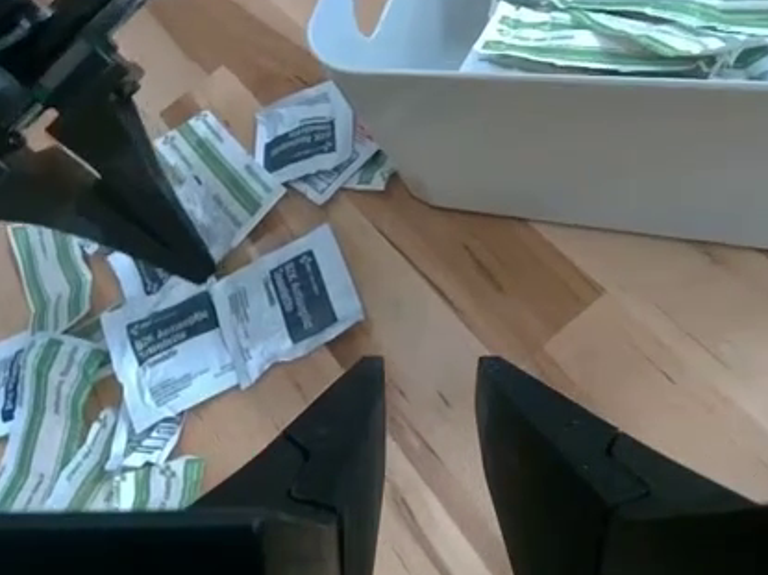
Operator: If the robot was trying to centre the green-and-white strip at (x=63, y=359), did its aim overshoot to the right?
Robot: yes
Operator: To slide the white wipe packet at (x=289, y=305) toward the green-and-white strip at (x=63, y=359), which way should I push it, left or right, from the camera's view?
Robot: left
